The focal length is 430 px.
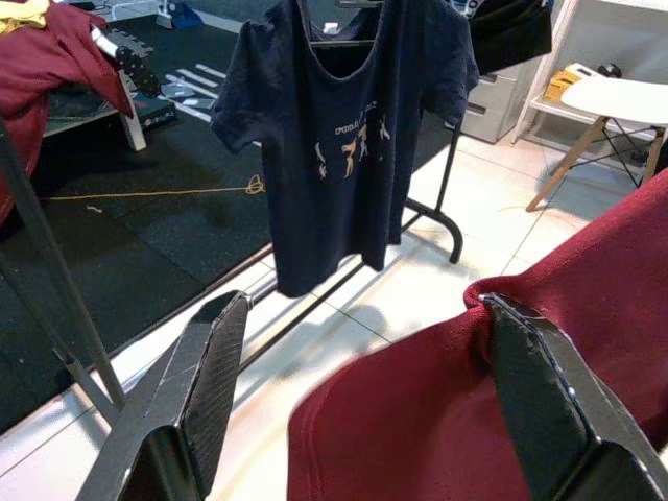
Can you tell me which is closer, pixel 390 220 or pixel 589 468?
pixel 589 468

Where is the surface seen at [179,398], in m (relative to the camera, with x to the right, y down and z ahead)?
(-0.026, 0.026, 0.070)

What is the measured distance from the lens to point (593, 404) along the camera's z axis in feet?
0.23

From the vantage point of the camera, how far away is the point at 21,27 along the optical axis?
4.038ft

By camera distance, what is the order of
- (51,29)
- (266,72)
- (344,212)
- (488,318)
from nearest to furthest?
(488,318)
(266,72)
(344,212)
(51,29)

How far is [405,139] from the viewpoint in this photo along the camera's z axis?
0.80 m

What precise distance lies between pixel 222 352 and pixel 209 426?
0.01 metres

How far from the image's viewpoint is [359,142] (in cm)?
75.7

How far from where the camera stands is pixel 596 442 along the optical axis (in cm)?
6.5

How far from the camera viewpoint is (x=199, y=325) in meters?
0.09

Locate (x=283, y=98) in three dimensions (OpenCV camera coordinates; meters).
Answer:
(-0.078, -0.223, 0.639)

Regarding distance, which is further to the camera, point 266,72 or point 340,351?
point 340,351

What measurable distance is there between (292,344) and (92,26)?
44.72 inches

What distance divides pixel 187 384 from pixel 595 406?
6.9 cm

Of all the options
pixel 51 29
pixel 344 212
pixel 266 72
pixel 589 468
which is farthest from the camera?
pixel 51 29

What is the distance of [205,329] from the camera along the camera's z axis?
8.5 cm

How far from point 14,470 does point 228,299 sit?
3.357 ft

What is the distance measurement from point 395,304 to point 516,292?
43.25 inches

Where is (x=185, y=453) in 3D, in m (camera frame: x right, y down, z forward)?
(-0.024, 0.034, 0.067)

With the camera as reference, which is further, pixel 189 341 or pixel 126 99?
pixel 126 99

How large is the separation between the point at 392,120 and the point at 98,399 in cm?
74.7

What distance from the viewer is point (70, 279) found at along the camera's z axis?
47.2 centimetres

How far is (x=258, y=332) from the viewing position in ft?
3.54
